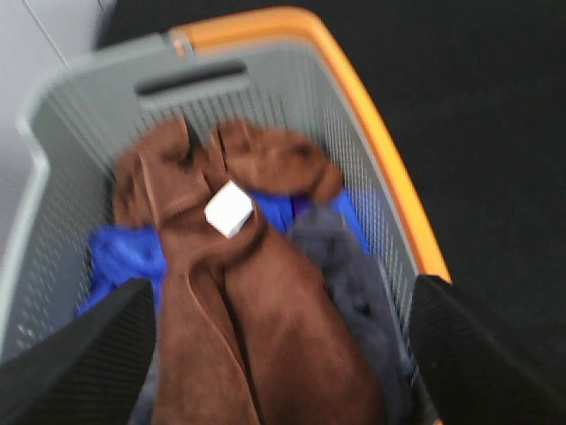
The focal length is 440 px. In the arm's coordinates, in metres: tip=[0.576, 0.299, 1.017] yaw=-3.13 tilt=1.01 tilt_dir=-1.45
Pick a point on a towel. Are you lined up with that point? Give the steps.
Towel: at (239, 292)
Where the gripper would land if lowered straight down: (327, 421)
Gap right in the image ≈ -0.062 m
Gap up in the image ≈ 0.092 m
Image right, in the arm's axes = (cos(yaw), sin(yaw)) = (cos(-3.13), sin(-3.13)) = (-1.000, -0.012)
Image up, in the arm's axes = (-sin(yaw), cos(yaw)) = (0.012, -1.000)
Move = gap right × image right + gap up × image up = -0.062 × (-1.000, -0.012) + 0.092 × (0.012, -1.000) = (0.063, -0.091) m
Target = tip + move = (0.576, 0.299) + (0.063, -0.091) = (0.639, 0.208) m
Distance to move = √(0.063² + (-0.091)²) = 0.111 m
Lined up (within 0.02 m)? 0.111 ≥ 0.02, so no
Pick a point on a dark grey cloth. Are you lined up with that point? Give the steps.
Dark grey cloth: at (340, 256)
Where the gripper would land if lowered straight down: (327, 421)
Gap right in the image ≈ 0.017 m
Gap up in the image ≈ 0.132 m
Image right, in the arm's axes = (cos(yaw), sin(yaw)) = (cos(-3.13), sin(-3.13)) = (-1.000, -0.012)
Image up, in the arm's axes = (-sin(yaw), cos(yaw)) = (0.012, -1.000)
Move = gap right × image right + gap up × image up = 0.017 × (-1.000, -0.012) + 0.132 × (0.012, -1.000) = (-0.015, -0.132) m
Target = tip + move = (0.576, 0.299) + (-0.015, -0.132) = (0.561, 0.167) m
Distance to move = √((-0.015)² + (-0.132)²) = 0.133 m
Lined up (within 0.02 m)? 0.133 ≥ 0.02, so no
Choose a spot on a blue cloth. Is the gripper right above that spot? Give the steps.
Blue cloth: at (118, 253)
Where the gripper would land if lowered straight down: (327, 421)
Gap right in the image ≈ -0.172 m
Gap up in the image ≈ 0.139 m
Image right, in the arm's axes = (cos(yaw), sin(yaw)) = (cos(-3.13), sin(-3.13)) = (-1.000, -0.012)
Image up, in the arm's axes = (-sin(yaw), cos(yaw)) = (0.012, -1.000)
Move = gap right × image right + gap up × image up = -0.172 × (-1.000, -0.012) + 0.139 × (0.012, -1.000) = (0.174, -0.137) m
Target = tip + move = (0.576, 0.299) + (0.174, -0.137) = (0.750, 0.162) m
Distance to move = √(0.174² + (-0.137)²) = 0.221 m
Lined up (within 0.02 m)? 0.221 ≥ 0.02, so no
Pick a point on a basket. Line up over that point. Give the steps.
Basket: at (372, 133)
Where the gripper would land if lowered straight down: (327, 421)
Gap right in the image ≈ 0.046 m
Gap up in the image ≈ 0.152 m
Image right, in the arm's axes = (cos(yaw), sin(yaw)) = (cos(-3.13), sin(-3.13)) = (-1.000, -0.012)
Image up, in the arm's axes = (-sin(yaw), cos(yaw)) = (0.012, -1.000)
Move = gap right × image right + gap up × image up = 0.046 × (-1.000, -0.012) + 0.152 × (0.012, -1.000) = (-0.044, -0.153) m
Target = tip + move = (0.576, 0.299) + (-0.044, -0.153) = (0.532, 0.146) m
Distance to move = √((-0.044)² + (-0.153)²) = 0.159 m
Lined up before the move (within 0.02 m)? 0.159 ≥ 0.02, so no
